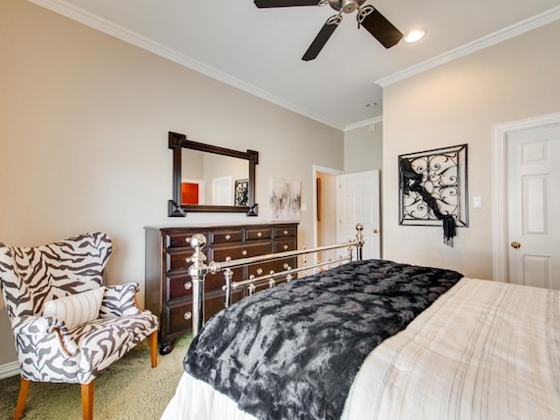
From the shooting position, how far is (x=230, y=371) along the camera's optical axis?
1018 mm

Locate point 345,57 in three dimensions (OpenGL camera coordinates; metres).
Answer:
(0.73, 1.71, -2.89)

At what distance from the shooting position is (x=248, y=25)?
2.40 meters

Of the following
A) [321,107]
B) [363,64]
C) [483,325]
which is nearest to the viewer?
[483,325]

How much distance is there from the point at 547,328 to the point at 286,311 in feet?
3.39

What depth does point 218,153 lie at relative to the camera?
315 centimetres

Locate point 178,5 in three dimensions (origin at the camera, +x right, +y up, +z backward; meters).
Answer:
(-0.85, 1.73, -2.17)

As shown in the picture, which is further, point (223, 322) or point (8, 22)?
point (8, 22)

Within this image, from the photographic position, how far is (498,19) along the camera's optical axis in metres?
2.36

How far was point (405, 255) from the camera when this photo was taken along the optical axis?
318 centimetres

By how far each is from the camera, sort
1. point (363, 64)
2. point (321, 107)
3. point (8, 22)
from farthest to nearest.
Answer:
point (321, 107) → point (363, 64) → point (8, 22)

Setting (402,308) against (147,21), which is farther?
(147,21)

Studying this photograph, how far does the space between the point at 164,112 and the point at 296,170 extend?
213cm

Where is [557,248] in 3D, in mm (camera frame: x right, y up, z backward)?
(2497, -347, -2328)

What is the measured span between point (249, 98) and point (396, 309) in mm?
3254

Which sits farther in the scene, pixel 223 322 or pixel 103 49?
pixel 103 49

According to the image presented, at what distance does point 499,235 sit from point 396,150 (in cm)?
141

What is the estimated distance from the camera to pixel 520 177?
98.9 inches

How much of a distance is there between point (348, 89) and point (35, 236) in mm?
3800

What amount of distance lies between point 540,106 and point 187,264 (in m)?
3.54

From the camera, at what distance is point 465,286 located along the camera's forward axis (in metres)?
1.61

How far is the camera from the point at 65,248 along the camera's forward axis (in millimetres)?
1947

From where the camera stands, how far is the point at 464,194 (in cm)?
277
